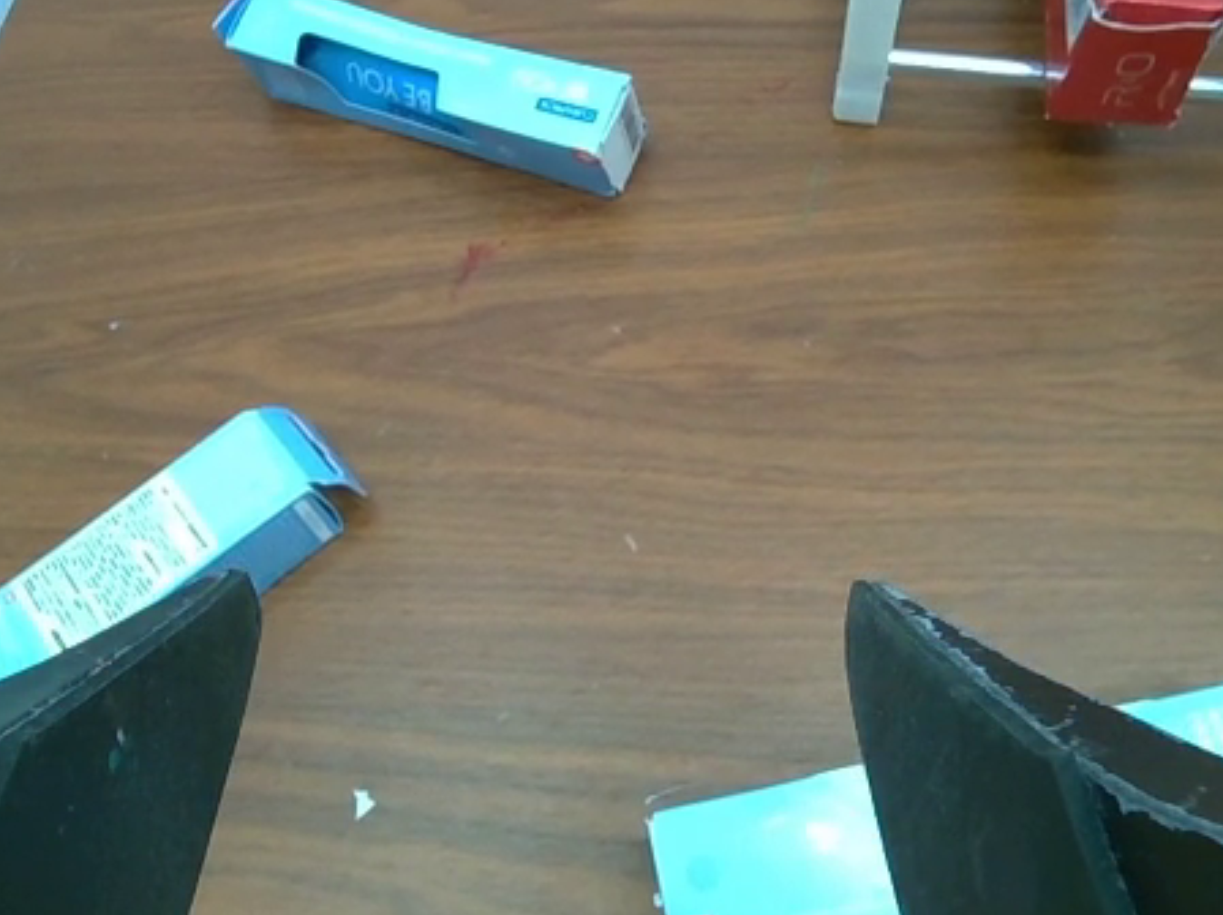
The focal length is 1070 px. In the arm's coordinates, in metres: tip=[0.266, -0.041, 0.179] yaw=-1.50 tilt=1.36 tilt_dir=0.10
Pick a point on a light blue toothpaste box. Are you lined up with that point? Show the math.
Light blue toothpaste box: at (554, 118)
Going straight down, the gripper lands at: (639, 819)
Offset right in the image ≈ -0.022 m
Offset up in the image ≈ 0.224 m
Image right, in the arm's axes = (cos(yaw), sin(yaw)) = (cos(-1.50), sin(-1.50)) = (0.071, -0.997)
Image up, in the arm's axes = (-sin(yaw), cos(yaw)) = (0.997, 0.071)
Move = offset right × image right + offset up × image up = -0.022 × (0.071, -0.997) + 0.224 × (0.997, 0.071) = (0.222, 0.038) m
Target = tip + move = (0.266, -0.041) + (0.222, 0.038) = (0.488, -0.003) m
Distance to move = √(0.222² + 0.038²) = 0.225 m
Lined up (within 0.02 m)? 0.225 ≥ 0.02, so no
